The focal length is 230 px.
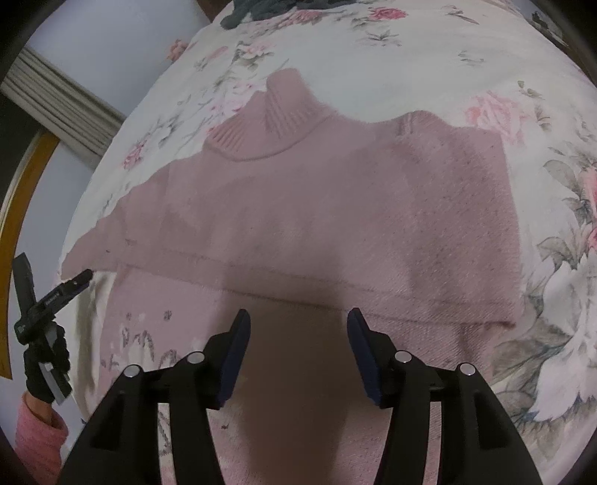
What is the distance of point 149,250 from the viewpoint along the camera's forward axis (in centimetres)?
26.2

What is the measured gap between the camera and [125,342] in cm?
21.7

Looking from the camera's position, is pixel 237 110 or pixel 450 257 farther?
pixel 237 110

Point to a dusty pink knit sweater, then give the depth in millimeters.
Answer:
(336, 224), 171 millimeters

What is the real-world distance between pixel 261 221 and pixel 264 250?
0.098 ft

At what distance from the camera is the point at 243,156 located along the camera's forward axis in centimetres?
25.0

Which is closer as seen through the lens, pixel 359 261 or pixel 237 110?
pixel 359 261

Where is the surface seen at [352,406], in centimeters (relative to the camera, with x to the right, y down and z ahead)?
(3.4, 9.7, 12.0)

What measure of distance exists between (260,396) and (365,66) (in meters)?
0.392

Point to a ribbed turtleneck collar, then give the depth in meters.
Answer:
(276,119), 0.231 meters

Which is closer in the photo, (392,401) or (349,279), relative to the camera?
(392,401)

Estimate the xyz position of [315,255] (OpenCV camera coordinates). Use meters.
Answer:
(0.013, 0.001, 0.169)

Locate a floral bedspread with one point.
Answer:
[448,67]

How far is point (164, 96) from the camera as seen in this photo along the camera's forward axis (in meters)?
0.519

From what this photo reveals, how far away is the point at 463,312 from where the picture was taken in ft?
0.350

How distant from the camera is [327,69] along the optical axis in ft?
0.848

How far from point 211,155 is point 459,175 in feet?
0.907

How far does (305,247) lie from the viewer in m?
0.175

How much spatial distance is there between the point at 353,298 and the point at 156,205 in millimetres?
302

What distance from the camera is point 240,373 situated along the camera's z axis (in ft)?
0.521
